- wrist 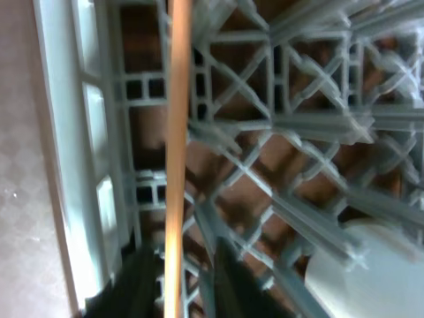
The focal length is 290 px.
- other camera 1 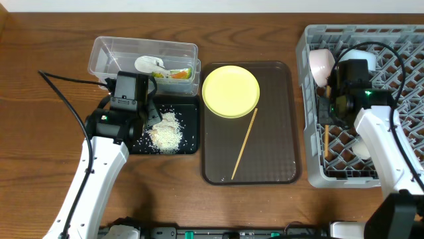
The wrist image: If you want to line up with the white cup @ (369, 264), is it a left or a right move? right
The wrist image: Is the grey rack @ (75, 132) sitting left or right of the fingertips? left
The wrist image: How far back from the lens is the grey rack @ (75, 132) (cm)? 9.1
